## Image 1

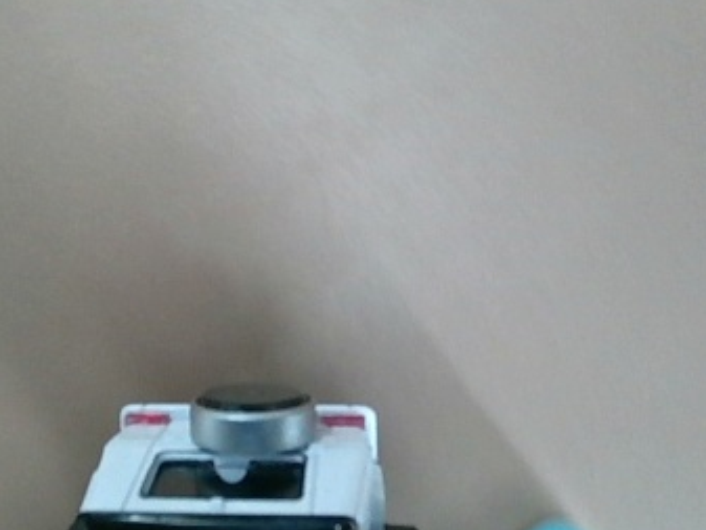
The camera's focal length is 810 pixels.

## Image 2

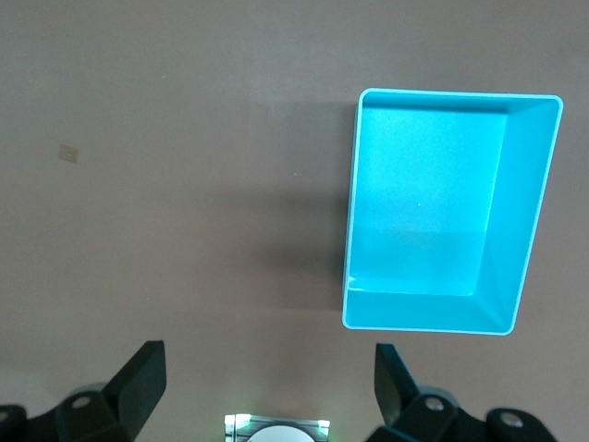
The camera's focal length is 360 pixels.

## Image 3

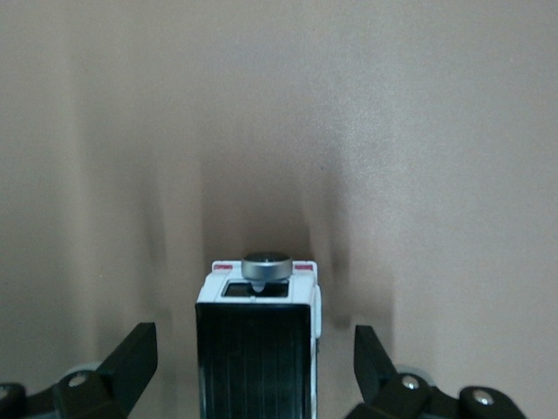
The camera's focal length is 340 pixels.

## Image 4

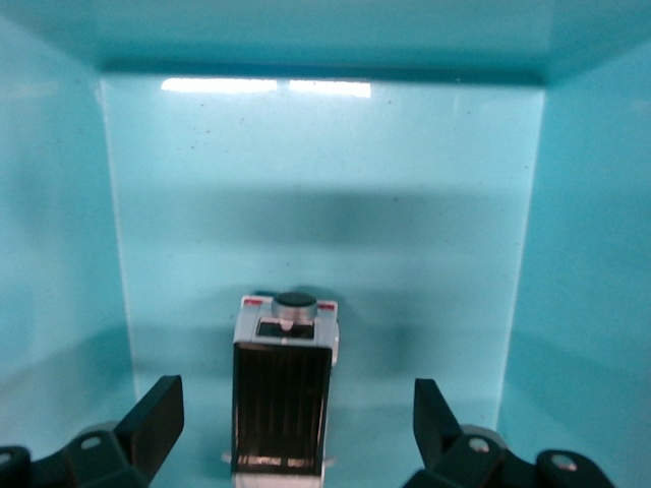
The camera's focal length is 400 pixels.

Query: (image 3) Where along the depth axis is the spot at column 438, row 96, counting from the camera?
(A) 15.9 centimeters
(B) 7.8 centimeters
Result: A
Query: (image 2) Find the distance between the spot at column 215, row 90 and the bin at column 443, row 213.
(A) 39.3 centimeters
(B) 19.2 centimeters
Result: A
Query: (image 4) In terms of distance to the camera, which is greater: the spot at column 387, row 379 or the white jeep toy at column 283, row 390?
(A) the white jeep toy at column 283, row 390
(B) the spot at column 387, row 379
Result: B
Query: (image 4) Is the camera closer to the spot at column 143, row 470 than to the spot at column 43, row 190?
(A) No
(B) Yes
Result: B
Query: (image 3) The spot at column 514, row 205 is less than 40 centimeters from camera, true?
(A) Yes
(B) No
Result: A
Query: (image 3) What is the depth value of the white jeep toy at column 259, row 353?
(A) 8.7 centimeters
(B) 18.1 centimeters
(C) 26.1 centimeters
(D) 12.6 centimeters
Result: D
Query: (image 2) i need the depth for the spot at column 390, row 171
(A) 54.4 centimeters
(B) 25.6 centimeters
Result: A
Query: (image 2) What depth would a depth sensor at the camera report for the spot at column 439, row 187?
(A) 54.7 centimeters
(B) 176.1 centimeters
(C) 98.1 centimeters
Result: A
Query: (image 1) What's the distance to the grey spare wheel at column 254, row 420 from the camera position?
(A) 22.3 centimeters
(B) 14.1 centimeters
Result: B
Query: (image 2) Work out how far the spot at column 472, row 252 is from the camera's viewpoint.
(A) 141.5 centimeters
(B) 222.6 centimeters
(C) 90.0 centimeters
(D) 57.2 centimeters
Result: D
